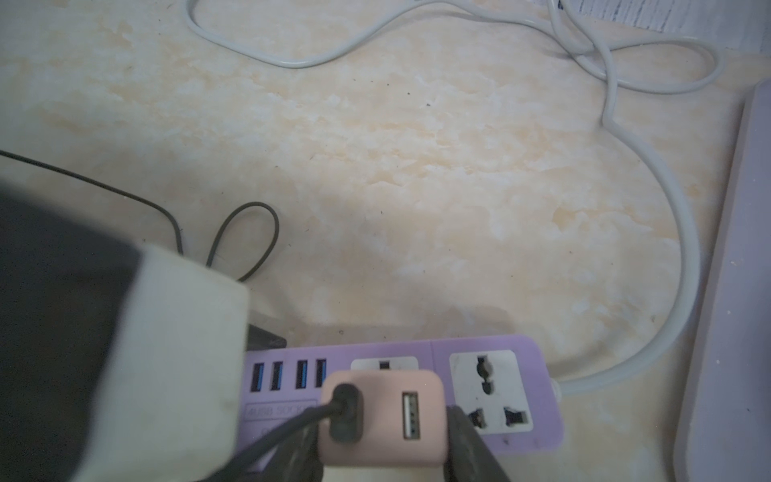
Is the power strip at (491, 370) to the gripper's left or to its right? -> With the gripper as reference, the power strip at (491, 370) sits to the right.
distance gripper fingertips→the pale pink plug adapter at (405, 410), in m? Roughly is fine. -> Measured from the fingertips, the pale pink plug adapter at (405, 410) is 0.02 m away.
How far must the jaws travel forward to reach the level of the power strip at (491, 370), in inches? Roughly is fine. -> The along-axis distance from the fingertips to the power strip at (491, 370) works out to 1 in.
